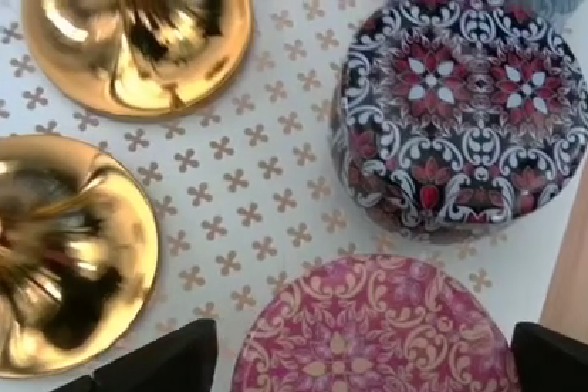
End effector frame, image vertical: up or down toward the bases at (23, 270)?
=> up
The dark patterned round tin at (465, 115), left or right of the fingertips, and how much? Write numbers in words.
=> twenty-three millimetres right
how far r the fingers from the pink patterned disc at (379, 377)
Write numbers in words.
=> seventeen millimetres
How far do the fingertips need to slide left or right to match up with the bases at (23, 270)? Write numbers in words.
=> eighty-five millimetres left
